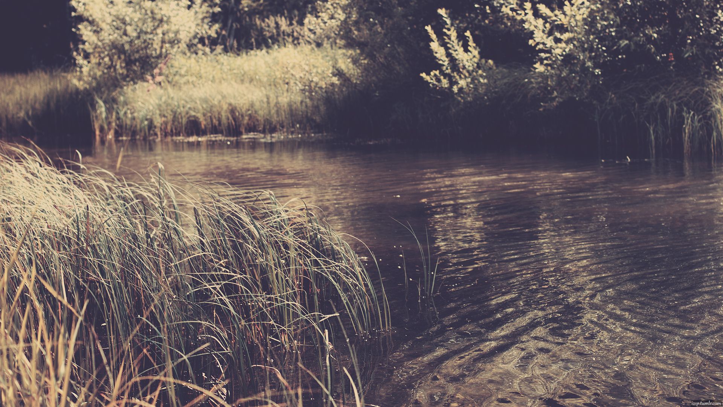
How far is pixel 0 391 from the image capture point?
2.53 metres

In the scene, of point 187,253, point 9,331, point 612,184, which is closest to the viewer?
point 9,331

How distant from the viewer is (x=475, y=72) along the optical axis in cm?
1500

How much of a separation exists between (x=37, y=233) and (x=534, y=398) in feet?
9.06

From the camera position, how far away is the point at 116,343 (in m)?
3.70

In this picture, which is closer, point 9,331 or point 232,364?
point 9,331

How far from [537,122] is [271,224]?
10834 mm

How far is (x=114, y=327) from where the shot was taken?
4.02 meters

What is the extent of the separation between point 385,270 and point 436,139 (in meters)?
10.6

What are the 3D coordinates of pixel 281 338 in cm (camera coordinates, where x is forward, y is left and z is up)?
(406, 43, -72)

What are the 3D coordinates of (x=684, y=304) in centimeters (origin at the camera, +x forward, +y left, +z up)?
(445, -190, -59)

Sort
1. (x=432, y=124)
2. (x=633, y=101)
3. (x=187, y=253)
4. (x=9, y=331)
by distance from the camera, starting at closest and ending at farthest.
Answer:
(x=9, y=331) < (x=187, y=253) < (x=633, y=101) < (x=432, y=124)

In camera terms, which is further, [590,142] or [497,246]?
[590,142]

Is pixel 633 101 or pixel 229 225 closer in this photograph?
pixel 229 225

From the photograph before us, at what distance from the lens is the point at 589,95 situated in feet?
44.0

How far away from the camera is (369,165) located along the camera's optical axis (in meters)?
11.9

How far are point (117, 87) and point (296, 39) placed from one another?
1350 centimetres

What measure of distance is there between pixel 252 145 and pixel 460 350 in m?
12.3

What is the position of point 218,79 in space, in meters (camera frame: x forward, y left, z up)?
(21.50, 4.05, 3.50)

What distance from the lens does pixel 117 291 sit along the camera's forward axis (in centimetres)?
373

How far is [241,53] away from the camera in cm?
2922

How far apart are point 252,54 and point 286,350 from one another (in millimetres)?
21901

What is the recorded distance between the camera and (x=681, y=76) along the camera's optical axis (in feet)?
42.1
